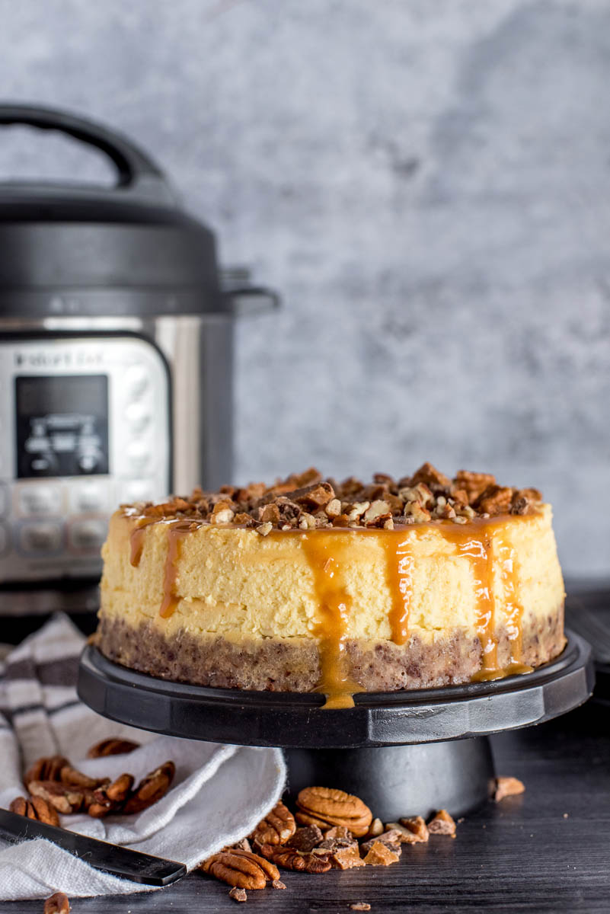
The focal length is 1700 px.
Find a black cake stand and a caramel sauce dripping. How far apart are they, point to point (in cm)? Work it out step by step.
Black cake stand: at (363, 734), depth ≈ 63.0 cm
Caramel sauce dripping: at (330, 618), depth ≈ 63.9 cm
Gap in the image plane ≈ 4.4 cm
Depth gap = 63.9 − 63.0 = 0.9 cm
Total distance = √(gap in the image plane² + depth gap²) = √(4.4² + 0.9²) = 4.5 cm
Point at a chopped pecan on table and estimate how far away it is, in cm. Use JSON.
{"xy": [240, 868], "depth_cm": 64.4}
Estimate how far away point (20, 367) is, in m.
0.896
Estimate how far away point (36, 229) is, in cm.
87.5
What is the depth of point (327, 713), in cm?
63.1
